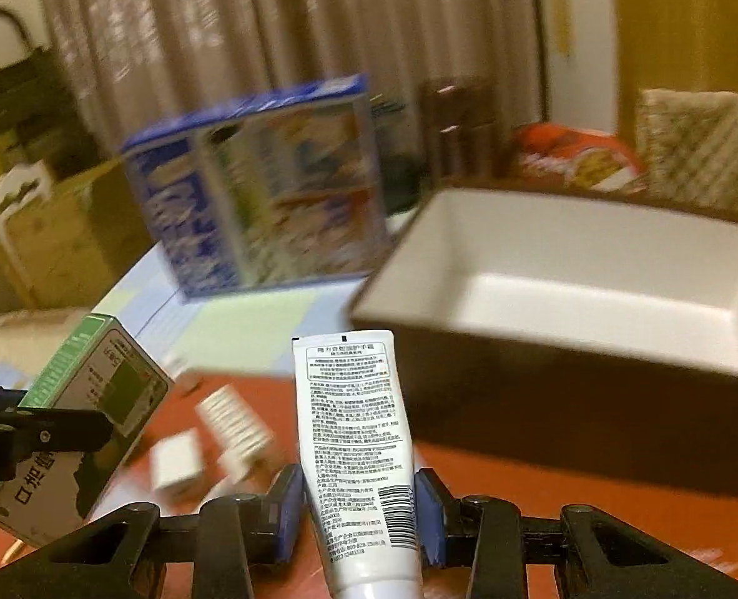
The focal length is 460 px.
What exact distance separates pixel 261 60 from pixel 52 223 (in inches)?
33.45

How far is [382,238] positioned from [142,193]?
0.928 feet

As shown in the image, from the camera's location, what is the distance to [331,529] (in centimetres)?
11.7

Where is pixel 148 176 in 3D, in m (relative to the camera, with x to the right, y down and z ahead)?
(-0.246, -0.147, 0.479)

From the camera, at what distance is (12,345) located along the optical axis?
3.729 feet

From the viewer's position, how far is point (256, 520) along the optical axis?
0.087m

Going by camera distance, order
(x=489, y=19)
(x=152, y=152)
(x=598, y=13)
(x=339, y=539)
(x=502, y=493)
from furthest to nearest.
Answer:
(x=489, y=19)
(x=598, y=13)
(x=152, y=152)
(x=502, y=493)
(x=339, y=539)

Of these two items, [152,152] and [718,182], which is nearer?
[152,152]

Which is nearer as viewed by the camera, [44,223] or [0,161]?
[44,223]

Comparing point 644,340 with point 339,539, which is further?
point 644,340

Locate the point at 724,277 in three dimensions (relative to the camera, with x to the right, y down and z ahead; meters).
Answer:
(0.371, -0.038, 0.389)

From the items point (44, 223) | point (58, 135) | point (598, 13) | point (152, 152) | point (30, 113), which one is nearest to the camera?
point (152, 152)

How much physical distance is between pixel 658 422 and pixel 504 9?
143.2cm

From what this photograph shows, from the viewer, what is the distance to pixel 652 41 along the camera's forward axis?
1.721ft

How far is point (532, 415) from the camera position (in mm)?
283

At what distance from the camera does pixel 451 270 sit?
0.529 metres

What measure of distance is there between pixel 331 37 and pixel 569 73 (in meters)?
0.784

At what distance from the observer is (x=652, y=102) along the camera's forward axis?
54.0 centimetres

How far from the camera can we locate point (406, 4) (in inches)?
49.60

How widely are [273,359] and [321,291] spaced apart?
120 millimetres

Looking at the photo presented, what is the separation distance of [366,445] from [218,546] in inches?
2.87

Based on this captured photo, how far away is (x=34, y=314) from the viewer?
1262mm

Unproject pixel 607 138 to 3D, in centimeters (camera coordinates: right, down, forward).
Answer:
(30.9, -22.1, 53.4)
